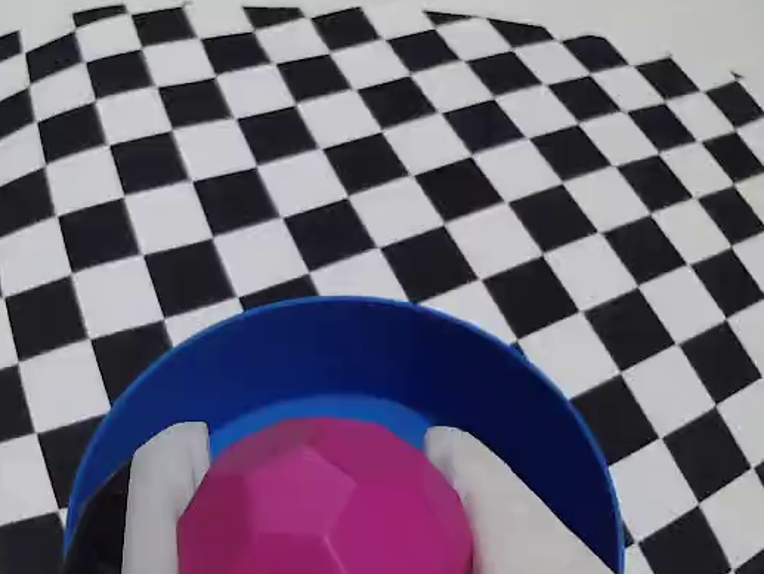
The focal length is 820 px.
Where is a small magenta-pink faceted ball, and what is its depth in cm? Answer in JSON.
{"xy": [325, 537], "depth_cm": 7.5}
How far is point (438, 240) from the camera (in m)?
0.219
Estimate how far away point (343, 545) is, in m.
0.075
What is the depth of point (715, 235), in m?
0.222
